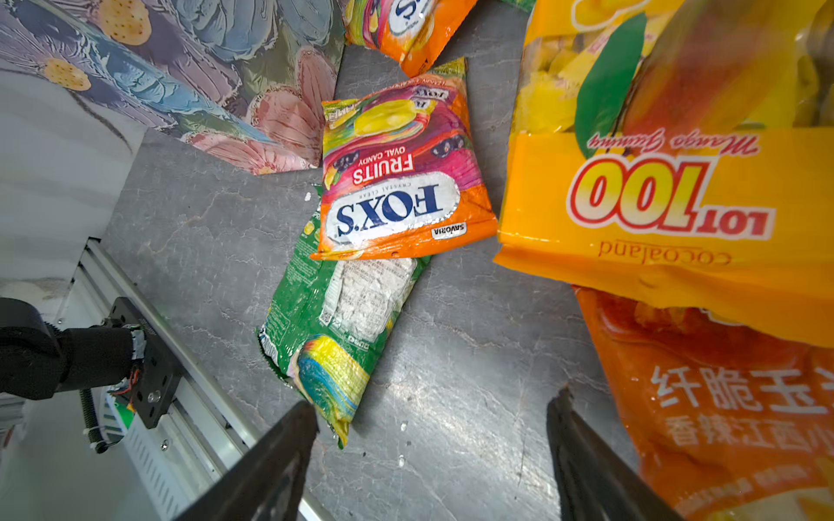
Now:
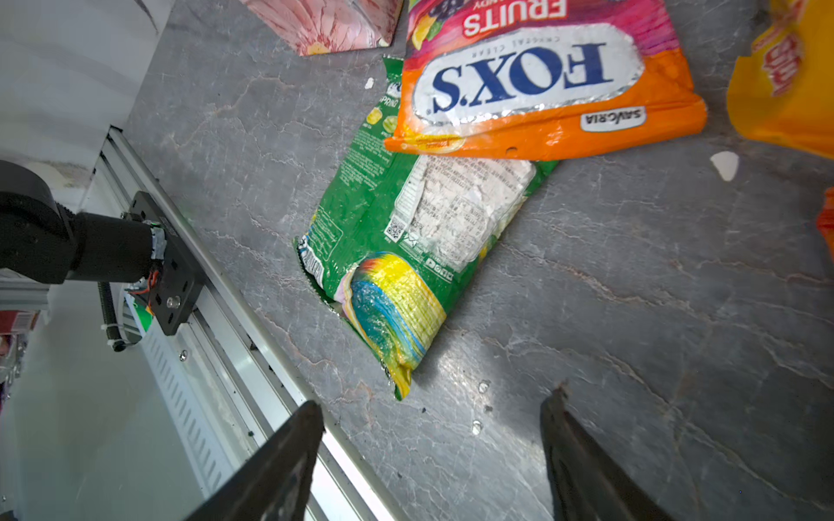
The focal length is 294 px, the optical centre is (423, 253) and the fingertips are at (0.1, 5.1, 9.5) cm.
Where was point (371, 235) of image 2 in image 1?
[310, 322]
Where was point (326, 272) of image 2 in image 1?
[279, 354]
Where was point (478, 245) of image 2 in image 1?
[383, 320]
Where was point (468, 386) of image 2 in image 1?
[393, 428]
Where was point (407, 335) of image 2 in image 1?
[340, 396]
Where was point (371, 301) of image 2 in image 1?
[312, 374]
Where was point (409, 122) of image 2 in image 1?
[324, 241]
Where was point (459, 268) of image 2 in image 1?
[372, 339]
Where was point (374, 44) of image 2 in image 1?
[307, 167]
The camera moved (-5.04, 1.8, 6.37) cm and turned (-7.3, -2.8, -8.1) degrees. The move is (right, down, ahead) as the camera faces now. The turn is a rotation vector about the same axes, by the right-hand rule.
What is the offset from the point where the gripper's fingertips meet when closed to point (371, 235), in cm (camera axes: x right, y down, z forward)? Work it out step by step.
Match in image 1: (310, 322)
Lens distortion: small
Without the rotation = (310, 322) rotated by (7.3, 2.8, 8.1) degrees = (322, 268)
Disparity in x = 322 - 371 = -49 px
Pixels from centre = 322 - 423 = -101 px
Depth = (focal length · move right - pixels from centre · move ahead) / disparity = (294 · (-5.04) - (-101) · 6.37) / (-49) = (-1481.76 - (-643.37)) / (-49) = -838.39 / (-49) = 17.1 cm
Right of the camera = (x - centre x) · depth / focal length = (371 - 423) · 17.1 / 294 = -3.0 cm
Down from the camera = (y - centre y) · depth / focal length = (235 - 253) · 17.1 / 294 = -1.0 cm
From the fingertips = (right, down, depth) - fingertips = (-3.0, -1.0, 17.1) - (0.1, 5.1, 9.5) = (-3.1, -6.1, 7.6) cm
Between the fingers? no
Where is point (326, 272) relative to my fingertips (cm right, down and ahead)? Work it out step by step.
Match in image 1: (279, 354)
Lens distortion: small
Without the rotation = (279, 354) rotated by (7.3, 2.8, 8.1) degrees = (291, 293)
Disparity in x = 291 - 326 = -35 px
Pixels from centre = 291 - 423 = -132 px
Depth = (focal length · move right - pixels from centre · move ahead) / disparity = (294 · (-5.04) - (-132) · 6.37) / (-35) = (-1481.76 - (-840.84)) / (-35) = -640.92 / (-35) = 18.3 cm
Right of the camera = (x - centre x) · depth / focal length = (326 - 423) · 18.3 / 294 = -6.0 cm
Down from the camera = (y - centre y) · depth / focal length = (272 - 253) · 18.3 / 294 = 1.2 cm
From the fingertips = (right, down, depth) - fingertips = (-6.0, 1.2, 18.3) - (0.1, 5.1, 9.5) = (-6.1, -3.9, 8.8) cm
Between the fingers? no
